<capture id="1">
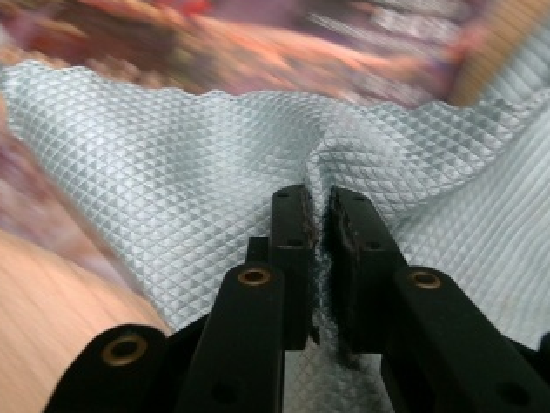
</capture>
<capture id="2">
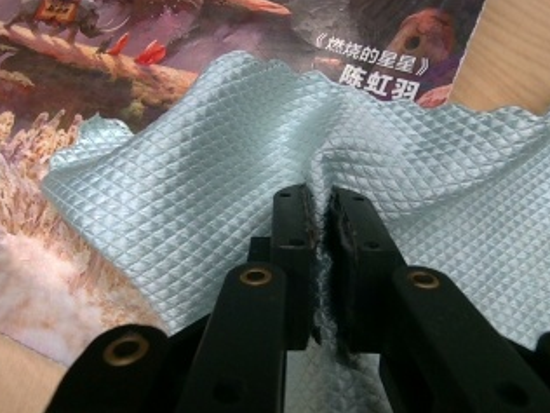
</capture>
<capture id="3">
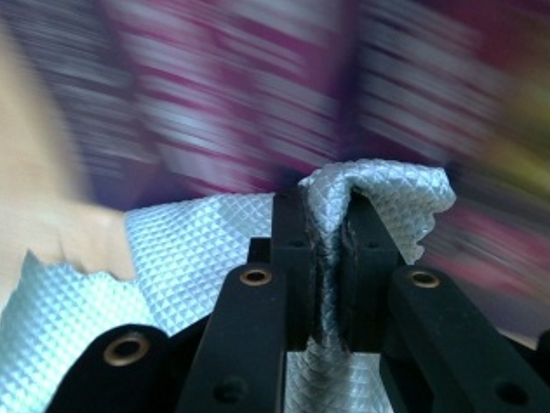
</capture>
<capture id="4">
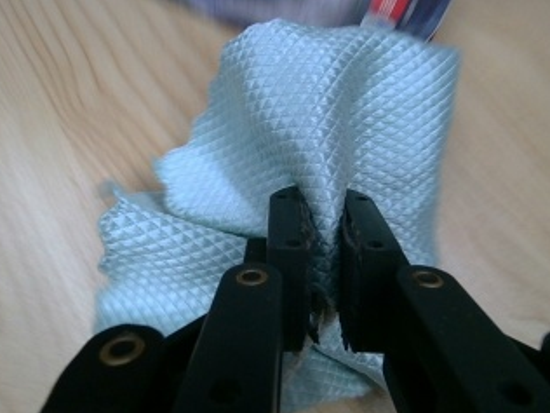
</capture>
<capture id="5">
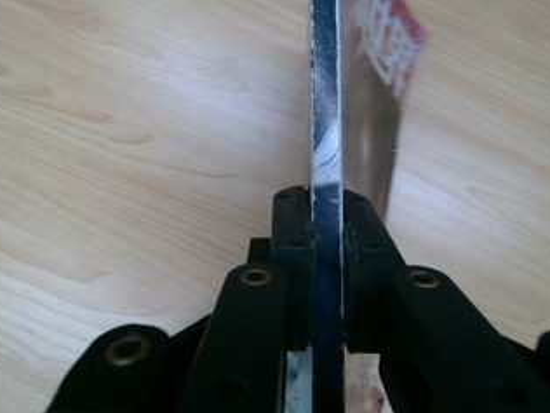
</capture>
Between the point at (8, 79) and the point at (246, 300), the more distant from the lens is the point at (8, 79).
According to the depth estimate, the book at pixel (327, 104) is 0.086 metres from the camera.
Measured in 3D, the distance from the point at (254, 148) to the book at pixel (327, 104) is 0.184 metres.
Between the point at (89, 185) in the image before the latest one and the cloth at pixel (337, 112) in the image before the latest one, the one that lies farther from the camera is the point at (89, 185) in the image before the latest one.
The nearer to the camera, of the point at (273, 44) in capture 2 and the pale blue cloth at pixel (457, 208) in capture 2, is the pale blue cloth at pixel (457, 208) in capture 2.
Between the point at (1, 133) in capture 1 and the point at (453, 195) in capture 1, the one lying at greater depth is the point at (1, 133) in capture 1.
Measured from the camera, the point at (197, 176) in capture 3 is 0.156 metres away.
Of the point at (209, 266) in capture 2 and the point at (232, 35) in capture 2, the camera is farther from the point at (232, 35) in capture 2.
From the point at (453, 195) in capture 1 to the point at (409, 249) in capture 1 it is 0.019 metres.
